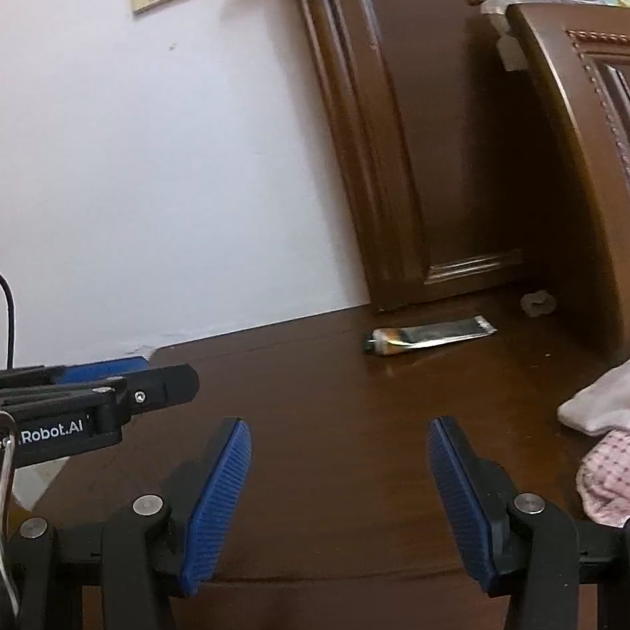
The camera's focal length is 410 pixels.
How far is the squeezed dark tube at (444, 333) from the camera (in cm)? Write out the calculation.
True size ≈ 11.7 cm
Edges: (365, 344), (494, 327)
Apparent size = sqrt((494 - 365)^2 + (344 - 327)^2) = 130 px
Depth = focal length * true size / apparent size = 410 * 11.7 / 130 = 36.9 cm
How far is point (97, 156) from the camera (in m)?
0.416
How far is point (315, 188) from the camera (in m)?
0.431
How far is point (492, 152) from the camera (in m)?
0.381
